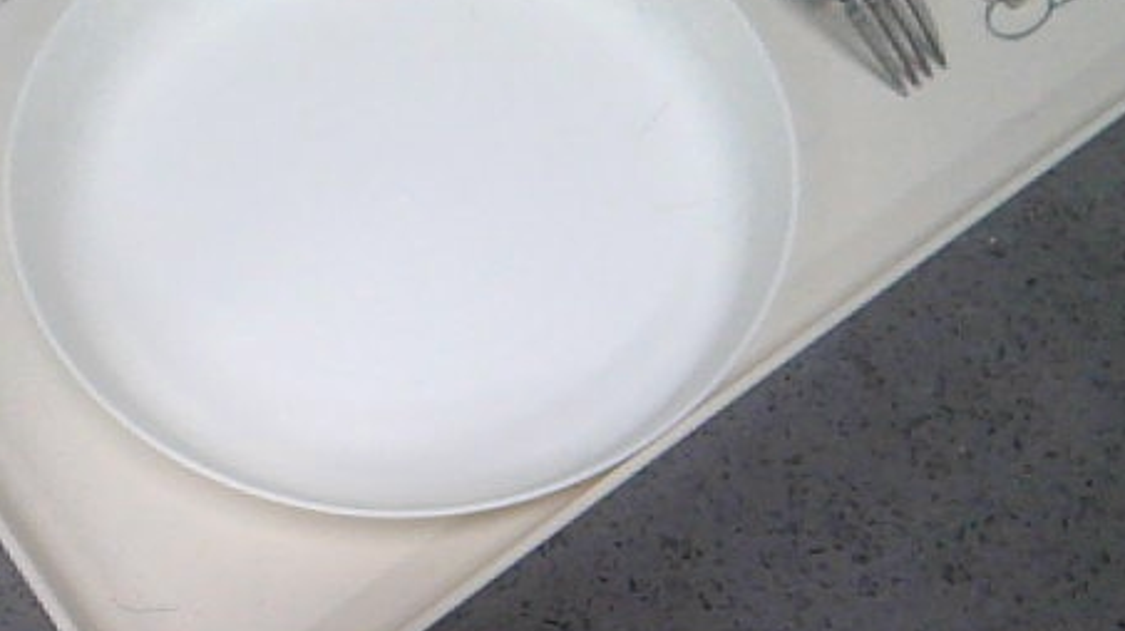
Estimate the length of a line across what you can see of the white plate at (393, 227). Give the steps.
Real size ≈ 18.4 cm
Opposite edges: (11, 229), (790, 229)
Apparent size = 790 - 11 = 779 px
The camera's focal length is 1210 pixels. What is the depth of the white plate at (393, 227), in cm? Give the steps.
Distance = focal length × real size / apparent size = 1210 × 18.4 / 779 = 28.6 cm
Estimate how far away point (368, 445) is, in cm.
28.2
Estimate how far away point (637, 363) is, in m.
0.288
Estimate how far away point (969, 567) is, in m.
0.275
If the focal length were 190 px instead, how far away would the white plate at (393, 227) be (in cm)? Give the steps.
Distance = focal length × real size / apparent size = 190 × 18.4 / 779 = 4.5 cm
